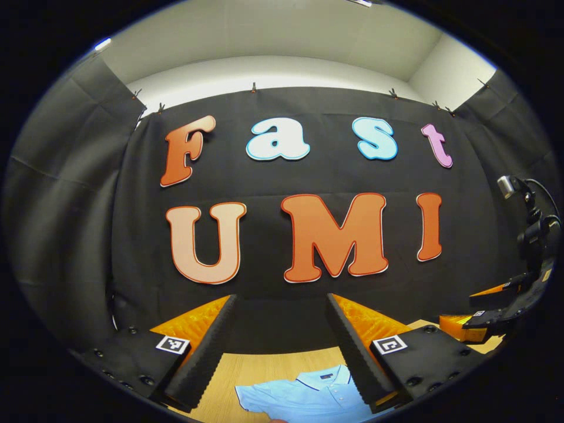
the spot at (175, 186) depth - 66.9 cm.
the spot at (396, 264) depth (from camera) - 57.1 cm.
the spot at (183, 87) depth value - 93.0 cm.
